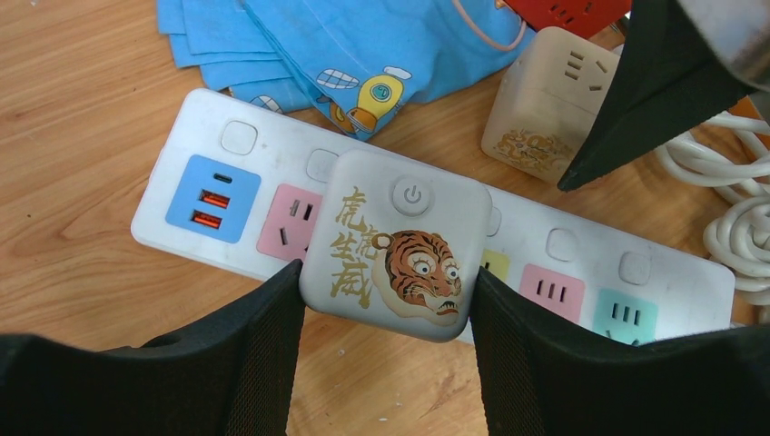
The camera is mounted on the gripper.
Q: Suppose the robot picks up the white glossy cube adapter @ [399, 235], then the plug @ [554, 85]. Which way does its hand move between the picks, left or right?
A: right
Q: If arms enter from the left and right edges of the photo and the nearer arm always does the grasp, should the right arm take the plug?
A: yes
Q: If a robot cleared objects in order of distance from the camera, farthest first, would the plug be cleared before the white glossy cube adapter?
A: yes
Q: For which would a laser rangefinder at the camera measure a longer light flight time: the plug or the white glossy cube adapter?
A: the plug
